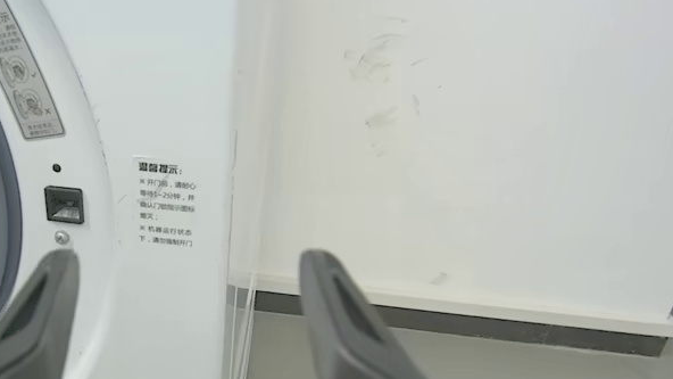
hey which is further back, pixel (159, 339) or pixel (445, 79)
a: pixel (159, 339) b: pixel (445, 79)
b
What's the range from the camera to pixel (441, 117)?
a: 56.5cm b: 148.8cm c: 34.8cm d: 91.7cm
d
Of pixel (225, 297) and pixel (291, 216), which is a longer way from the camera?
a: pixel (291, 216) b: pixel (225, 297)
a
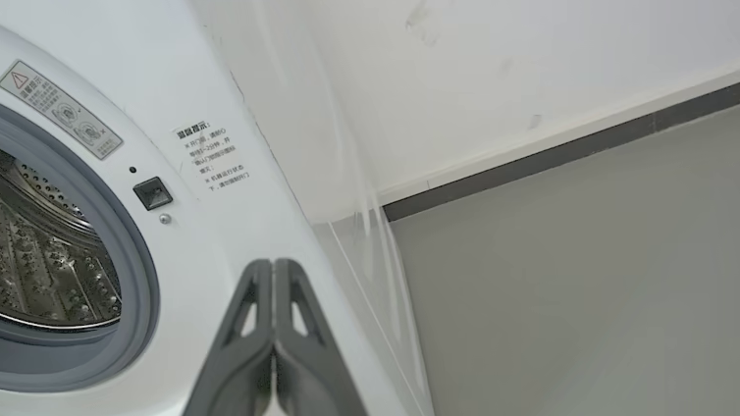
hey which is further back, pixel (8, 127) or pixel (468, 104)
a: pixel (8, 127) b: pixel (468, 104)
b
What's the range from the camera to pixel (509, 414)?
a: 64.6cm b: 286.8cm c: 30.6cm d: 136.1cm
a
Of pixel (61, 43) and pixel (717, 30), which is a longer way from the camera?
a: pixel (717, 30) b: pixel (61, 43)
a
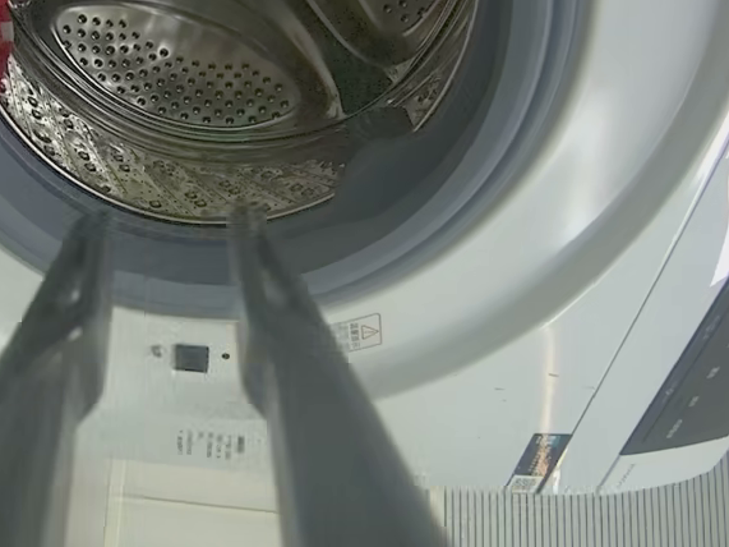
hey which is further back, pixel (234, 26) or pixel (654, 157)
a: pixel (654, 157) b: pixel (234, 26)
b
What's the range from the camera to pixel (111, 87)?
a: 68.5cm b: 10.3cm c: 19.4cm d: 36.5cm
a
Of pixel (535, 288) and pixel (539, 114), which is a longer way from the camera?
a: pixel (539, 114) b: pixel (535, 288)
b
